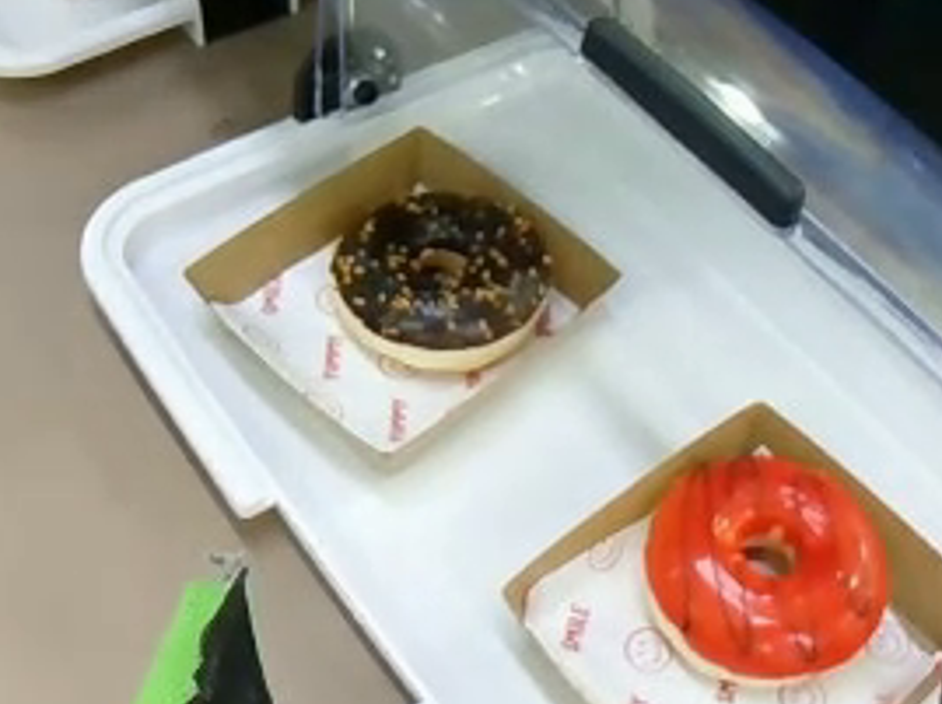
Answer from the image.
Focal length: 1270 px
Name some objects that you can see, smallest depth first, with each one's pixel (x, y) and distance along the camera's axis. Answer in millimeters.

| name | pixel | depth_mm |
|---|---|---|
| red frosted donut | [765, 569] | 457 |
| chocolate frosted donut | [432, 281] | 540 |

